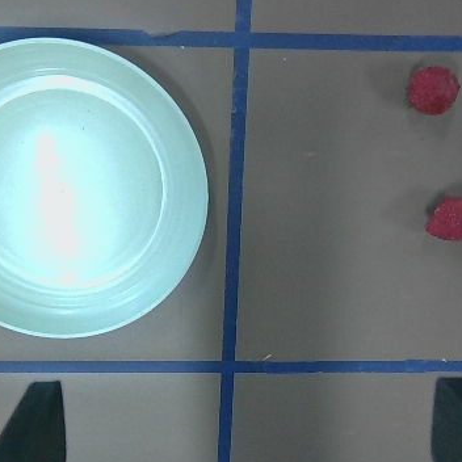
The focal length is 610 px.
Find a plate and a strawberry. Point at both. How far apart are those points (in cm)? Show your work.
Plate: pixel (54, 179), depth ≈ 41.0 cm
Strawberry: pixel (453, 222), depth ≈ 40.8 cm
Gap in the image plane ≈ 26.7 cm
Depth gap = 41.0 − 40.8 = 0.2 cm
Straight-line distance = √(gap in the image plane² + depth gap²) = √(26.7² + 0.2²) = 26.7 cm
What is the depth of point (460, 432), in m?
0.129
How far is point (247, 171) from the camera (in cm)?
42.0
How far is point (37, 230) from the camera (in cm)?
41.9
